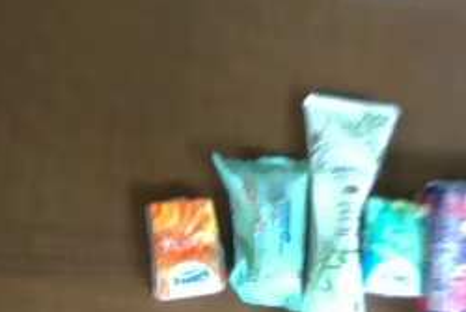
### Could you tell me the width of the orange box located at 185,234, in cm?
For the orange box located at 185,234, the width is 5.4 cm.

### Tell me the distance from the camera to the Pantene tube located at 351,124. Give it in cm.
The camera's distance to the Pantene tube located at 351,124 comes out to 49.9 cm.

